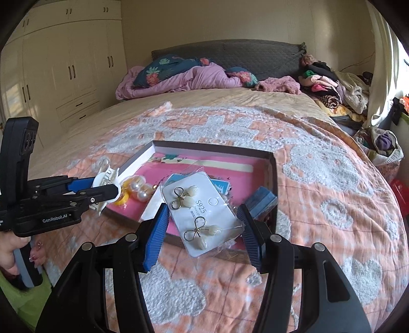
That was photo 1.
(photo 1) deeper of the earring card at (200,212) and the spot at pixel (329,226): spot at pixel (329,226)
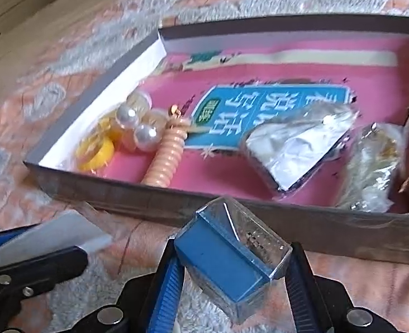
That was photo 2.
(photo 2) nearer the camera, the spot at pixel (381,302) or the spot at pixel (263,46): spot at pixel (381,302)
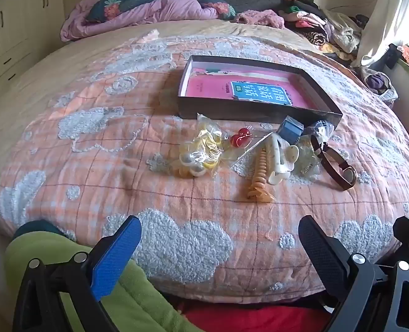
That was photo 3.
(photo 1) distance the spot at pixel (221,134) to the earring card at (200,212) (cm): 39.5
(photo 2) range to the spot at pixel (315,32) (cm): 30.5
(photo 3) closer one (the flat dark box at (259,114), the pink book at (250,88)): flat dark box
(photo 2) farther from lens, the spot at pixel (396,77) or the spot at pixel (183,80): spot at pixel (183,80)
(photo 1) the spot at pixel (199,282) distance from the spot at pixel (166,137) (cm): 41.2
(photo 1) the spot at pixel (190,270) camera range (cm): 17.5
